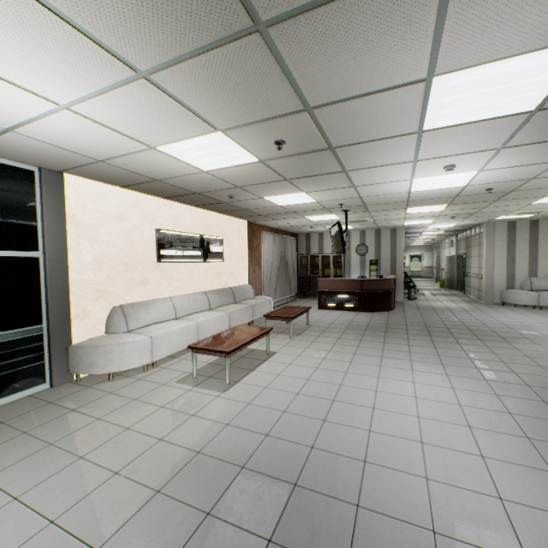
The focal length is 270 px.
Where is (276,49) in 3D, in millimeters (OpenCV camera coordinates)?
(20, -1537, 1874)

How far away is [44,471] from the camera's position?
8.10ft

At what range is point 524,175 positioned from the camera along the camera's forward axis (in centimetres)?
481

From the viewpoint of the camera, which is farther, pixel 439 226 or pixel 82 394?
pixel 439 226

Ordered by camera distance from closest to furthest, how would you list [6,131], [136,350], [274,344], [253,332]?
[6,131]
[136,350]
[253,332]
[274,344]

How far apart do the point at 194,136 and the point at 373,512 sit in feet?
12.7

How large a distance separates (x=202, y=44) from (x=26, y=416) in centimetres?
445

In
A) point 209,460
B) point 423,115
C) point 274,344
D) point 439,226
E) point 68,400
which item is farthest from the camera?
point 439,226

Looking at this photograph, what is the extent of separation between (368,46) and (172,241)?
542cm

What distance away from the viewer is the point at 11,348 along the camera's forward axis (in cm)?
378

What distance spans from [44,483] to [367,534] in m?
2.63

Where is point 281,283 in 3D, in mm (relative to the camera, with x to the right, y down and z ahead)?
(319, 432, 12023)

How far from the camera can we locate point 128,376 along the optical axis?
4535 millimetres

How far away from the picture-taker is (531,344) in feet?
19.2

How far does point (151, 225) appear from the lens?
230 inches

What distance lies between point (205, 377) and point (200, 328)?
63.3 inches

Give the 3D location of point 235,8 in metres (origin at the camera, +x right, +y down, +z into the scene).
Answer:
(-0.22, -1.51, 1.55)

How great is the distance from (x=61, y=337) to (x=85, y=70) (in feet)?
12.6

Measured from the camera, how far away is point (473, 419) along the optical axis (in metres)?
3.17

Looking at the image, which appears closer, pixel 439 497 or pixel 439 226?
pixel 439 497

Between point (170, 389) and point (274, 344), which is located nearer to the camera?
point (170, 389)

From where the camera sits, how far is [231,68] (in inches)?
80.3

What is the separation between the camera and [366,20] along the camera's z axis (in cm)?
165
